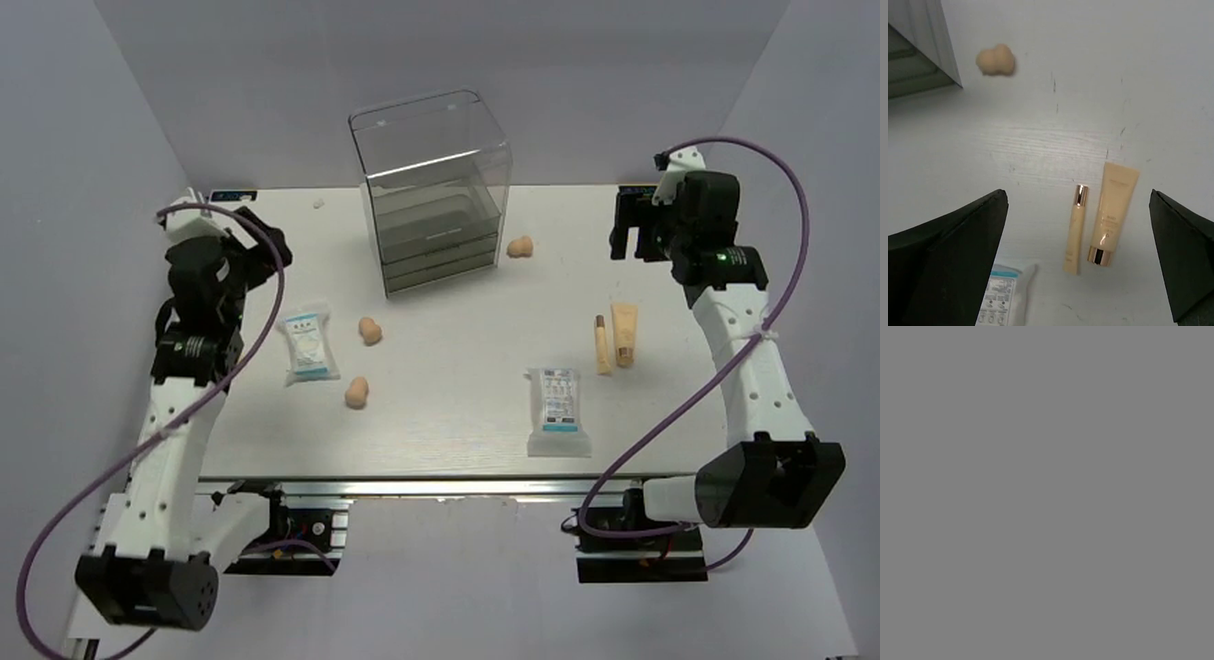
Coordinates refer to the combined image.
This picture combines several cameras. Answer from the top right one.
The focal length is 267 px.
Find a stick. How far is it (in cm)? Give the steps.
Location: (1073, 231)
Endpoints: (1070, 272), (1082, 185)
Span in pixels = √((1082 − 1070)² + (272 − 185)²) = 88 px
Physical span ≈ 12.6 cm
Depth = focal length × physical span / span in pixels = 267 × 12.6 / 88 = 38.2 cm
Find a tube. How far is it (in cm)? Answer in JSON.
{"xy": [1109, 211], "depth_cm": 37.5}
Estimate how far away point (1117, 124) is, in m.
0.41
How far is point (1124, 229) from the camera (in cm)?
39.4
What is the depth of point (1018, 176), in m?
0.40
